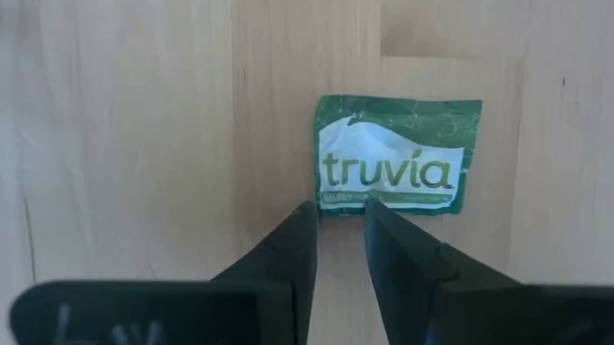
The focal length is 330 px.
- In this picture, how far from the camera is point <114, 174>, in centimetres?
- About 9.7 centimetres from the camera.
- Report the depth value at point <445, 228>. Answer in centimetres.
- 10.4 centimetres from the camera.
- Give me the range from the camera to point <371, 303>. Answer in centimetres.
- Maybe 10.5 centimetres.
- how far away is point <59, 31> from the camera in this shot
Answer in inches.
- Close to 3.6 inches.
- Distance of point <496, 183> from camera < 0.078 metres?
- No
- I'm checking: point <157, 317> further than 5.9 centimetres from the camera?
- No
